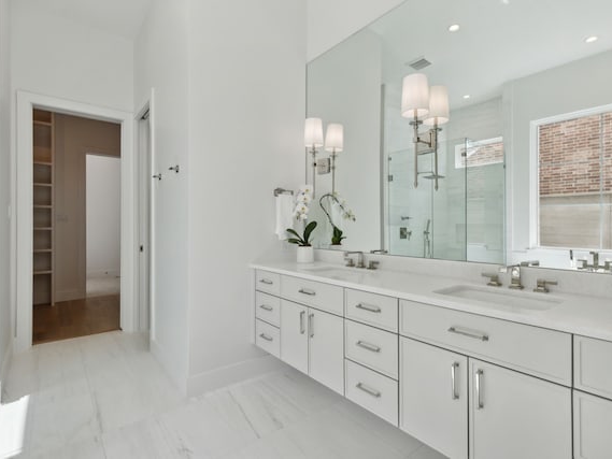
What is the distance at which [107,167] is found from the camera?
719 cm

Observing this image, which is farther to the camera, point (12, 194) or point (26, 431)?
point (12, 194)

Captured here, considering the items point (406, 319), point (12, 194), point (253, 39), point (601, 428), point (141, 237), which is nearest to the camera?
point (601, 428)

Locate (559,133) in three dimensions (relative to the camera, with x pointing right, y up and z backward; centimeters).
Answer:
(108, 41, -141)

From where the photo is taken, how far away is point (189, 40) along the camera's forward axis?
2175 millimetres

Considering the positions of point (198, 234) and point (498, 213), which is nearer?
point (498, 213)

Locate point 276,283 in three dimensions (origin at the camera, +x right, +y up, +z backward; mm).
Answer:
(-191, -357, -2246)

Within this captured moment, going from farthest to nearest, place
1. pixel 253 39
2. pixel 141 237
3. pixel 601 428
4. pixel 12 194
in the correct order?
pixel 141 237
pixel 12 194
pixel 253 39
pixel 601 428

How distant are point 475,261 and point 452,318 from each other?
0.61m

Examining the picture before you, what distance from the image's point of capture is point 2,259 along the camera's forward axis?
2.43m

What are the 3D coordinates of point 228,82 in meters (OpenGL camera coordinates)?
(-0.53, 1.02, -2.35)

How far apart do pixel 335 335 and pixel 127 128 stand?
3.09 metres

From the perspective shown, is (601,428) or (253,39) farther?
(253,39)

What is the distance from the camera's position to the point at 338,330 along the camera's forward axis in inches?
69.4

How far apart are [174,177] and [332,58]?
1492mm

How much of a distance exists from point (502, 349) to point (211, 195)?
6.07 ft

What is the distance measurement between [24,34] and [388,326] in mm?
3888

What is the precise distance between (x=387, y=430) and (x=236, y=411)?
888 millimetres

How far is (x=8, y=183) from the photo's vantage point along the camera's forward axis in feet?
9.01

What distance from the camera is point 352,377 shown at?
1.68 m

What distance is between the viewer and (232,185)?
93.5 inches

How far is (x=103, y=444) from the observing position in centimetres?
174

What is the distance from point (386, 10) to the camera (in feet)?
7.03
